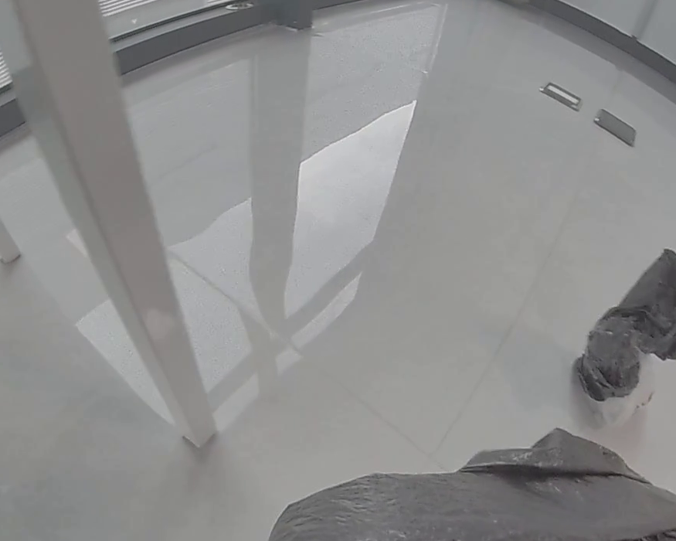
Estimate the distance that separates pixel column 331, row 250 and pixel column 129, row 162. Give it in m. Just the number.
0.392
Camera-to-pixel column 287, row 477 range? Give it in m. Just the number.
0.322
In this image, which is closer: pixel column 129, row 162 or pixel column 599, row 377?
pixel column 129, row 162
